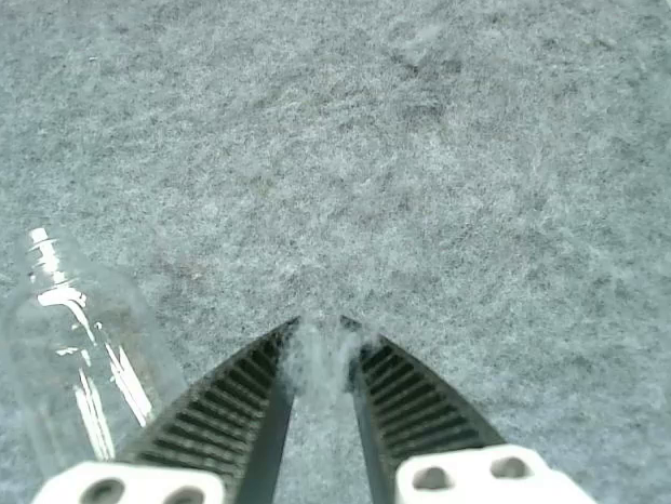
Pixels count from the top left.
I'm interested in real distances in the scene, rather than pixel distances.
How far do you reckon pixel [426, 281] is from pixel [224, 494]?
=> 11.3 cm.
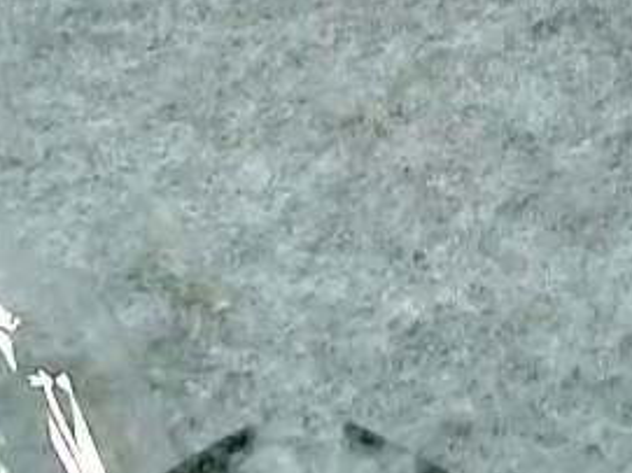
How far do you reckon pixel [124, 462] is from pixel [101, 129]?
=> 6.4 cm.
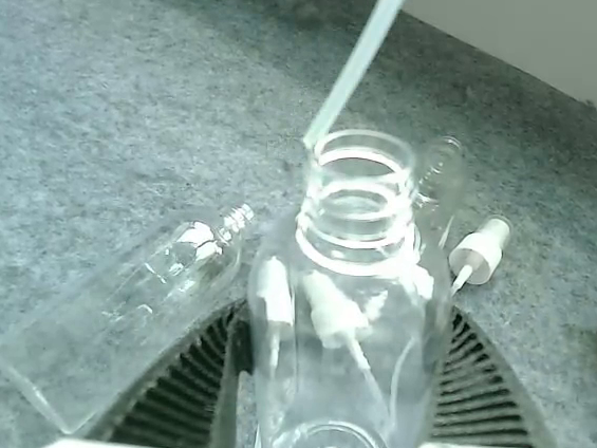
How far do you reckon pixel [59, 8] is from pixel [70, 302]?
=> 22.9 cm.
